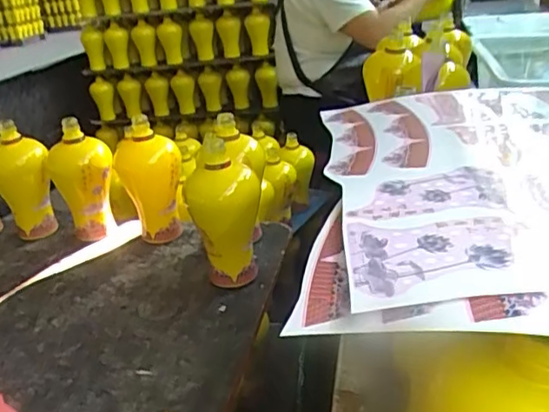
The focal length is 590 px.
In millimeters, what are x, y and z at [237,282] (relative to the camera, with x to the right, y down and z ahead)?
(-53, 108, 831)

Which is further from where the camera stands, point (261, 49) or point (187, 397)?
point (261, 49)

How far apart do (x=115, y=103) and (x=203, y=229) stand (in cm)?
143.3

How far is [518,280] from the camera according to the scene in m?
0.31

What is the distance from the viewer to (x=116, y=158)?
2.939 feet

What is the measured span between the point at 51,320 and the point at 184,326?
19.3 cm

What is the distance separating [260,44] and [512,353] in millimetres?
1389

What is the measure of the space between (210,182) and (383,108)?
0.26 metres

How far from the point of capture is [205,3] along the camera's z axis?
5.582ft

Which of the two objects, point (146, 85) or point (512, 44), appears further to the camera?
point (146, 85)

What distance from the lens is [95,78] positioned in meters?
2.02

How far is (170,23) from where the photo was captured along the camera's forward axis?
172.7 centimetres

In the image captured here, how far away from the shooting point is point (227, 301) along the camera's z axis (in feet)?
2.64

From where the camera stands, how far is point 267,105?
6.179ft

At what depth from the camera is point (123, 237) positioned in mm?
1044

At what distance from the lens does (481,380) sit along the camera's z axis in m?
0.29

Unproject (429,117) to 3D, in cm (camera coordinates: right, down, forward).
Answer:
(14.5, -8.2, 55.6)

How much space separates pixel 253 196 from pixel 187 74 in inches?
49.11

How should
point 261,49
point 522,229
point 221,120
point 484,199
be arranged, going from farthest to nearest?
point 261,49 → point 221,120 → point 484,199 → point 522,229

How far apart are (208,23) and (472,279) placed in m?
1.54

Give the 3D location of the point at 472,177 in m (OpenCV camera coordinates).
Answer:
(0.143, -0.020, 0.430)

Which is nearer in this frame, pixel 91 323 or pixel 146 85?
pixel 91 323

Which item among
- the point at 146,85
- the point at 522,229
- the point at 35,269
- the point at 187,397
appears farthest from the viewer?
the point at 146,85
